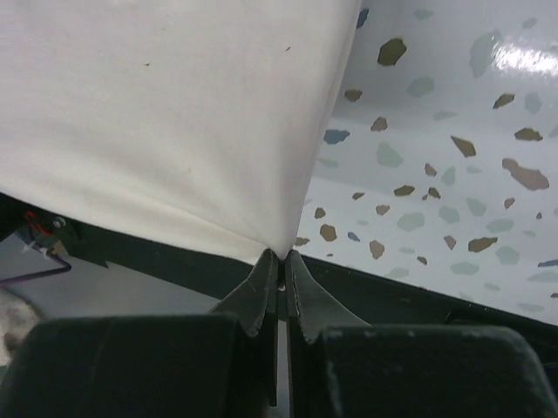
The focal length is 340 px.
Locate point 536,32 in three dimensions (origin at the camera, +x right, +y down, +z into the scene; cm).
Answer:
(11.5, -8.4, 15.6)

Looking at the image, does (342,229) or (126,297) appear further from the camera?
(126,297)

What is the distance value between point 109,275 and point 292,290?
0.448 m

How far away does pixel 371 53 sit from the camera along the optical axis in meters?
0.185

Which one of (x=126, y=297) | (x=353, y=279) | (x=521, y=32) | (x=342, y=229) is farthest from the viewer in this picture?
(x=126, y=297)

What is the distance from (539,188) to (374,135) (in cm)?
10.2

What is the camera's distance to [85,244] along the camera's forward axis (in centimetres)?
42.9

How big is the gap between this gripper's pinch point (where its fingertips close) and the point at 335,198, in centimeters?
11.9

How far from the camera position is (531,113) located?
178 mm

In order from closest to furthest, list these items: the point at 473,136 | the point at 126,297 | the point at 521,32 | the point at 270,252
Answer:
the point at 270,252
the point at 521,32
the point at 473,136
the point at 126,297

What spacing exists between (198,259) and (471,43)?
300 mm

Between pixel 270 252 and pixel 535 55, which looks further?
pixel 535 55

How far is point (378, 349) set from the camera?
3.2cm

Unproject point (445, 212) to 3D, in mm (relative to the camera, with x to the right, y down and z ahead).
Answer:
(109, -1, 233)

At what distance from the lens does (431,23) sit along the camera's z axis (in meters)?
0.167

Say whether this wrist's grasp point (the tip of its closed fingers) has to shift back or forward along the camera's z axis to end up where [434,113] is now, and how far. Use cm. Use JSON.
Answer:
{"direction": "forward", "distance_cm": 4.5}

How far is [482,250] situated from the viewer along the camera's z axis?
24.3 cm

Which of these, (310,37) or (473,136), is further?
(473,136)

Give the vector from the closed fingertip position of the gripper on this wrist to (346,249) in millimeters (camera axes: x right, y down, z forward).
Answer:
(52, 12, 139)

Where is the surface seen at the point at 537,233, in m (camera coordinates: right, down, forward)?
(0.164, 0.013, 0.220)

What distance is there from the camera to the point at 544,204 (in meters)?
0.206

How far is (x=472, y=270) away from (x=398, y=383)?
0.264 meters

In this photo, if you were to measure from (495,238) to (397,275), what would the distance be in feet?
0.271

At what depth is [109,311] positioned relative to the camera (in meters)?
0.546

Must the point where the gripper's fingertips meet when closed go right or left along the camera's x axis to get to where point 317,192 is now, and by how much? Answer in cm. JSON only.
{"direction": "right", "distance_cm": 2.5}

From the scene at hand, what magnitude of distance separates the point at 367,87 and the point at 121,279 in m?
0.409

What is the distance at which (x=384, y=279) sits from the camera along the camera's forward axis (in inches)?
11.61
